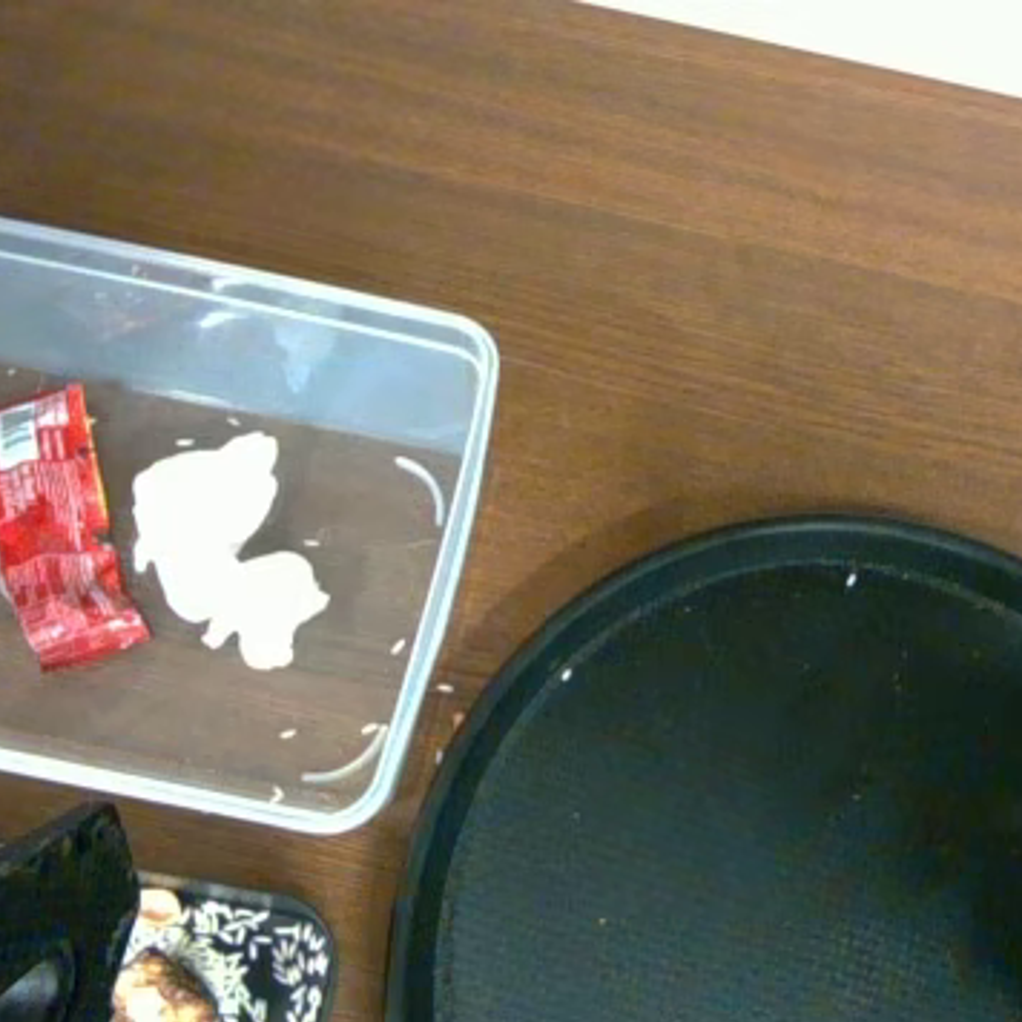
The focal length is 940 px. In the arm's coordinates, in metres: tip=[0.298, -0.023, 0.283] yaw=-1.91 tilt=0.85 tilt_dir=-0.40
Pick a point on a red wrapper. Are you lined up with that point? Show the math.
Red wrapper: pixel (33, 472)
Spot straight below the gripper: (533, 891)
Offset right in the image ~ -0.217 m
Offset up in the image ~ 0.162 m
Image right, in the arm's axes = (cos(yaw), sin(yaw)) = (cos(-1.91), sin(-1.91)) = (-0.333, -0.943)
Image up, in the arm's axes = (-sin(yaw), cos(yaw)) = (0.943, -0.333)
Move = offset right * image right + offset up * image up = -0.217 * (-0.333, -0.943) + 0.162 * (0.943, -0.333) = (0.225, 0.151) m
New position = tip + move = (0.298, -0.023) + (0.225, 0.151) = (0.523, 0.128) m
Length of the move = sqrt(0.225**2 + 0.151**2) = 0.271 m
Lined up (within 0.02 m)? 0.271 >= 0.02, so no
